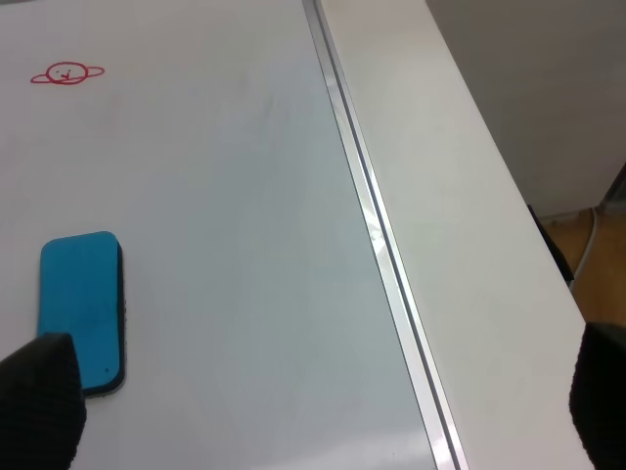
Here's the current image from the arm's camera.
Input: What's the depth of the notes seen at (65, 73) in this frame, in millimeters?
Output: 581 millimetres
Input: Determine the distance from the eraser seen at (81, 308) to the spot at (618, 171). Measure in millimeters.
Output: 846 millimetres
Input: Ranking the white tabletop seen at (469, 196) and the eraser seen at (81, 308) by distance from the camera, which comes out farther?
Output: the white tabletop
Input: Distance of the spot at (120, 228) from the lens, in millimeters?
Output: 458 millimetres
